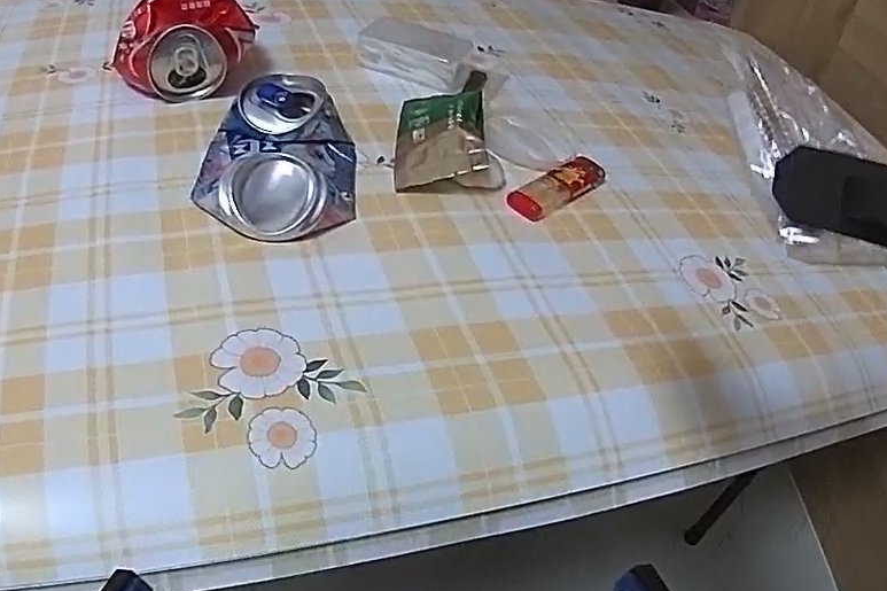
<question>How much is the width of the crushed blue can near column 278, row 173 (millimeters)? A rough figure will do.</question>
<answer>87 millimetres</answer>
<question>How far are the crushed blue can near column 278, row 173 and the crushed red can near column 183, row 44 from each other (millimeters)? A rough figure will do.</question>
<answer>138 millimetres</answer>
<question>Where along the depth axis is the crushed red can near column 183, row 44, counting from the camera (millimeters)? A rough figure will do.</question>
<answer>396 millimetres</answer>
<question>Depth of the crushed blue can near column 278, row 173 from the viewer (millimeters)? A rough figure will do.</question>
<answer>346 millimetres</answer>
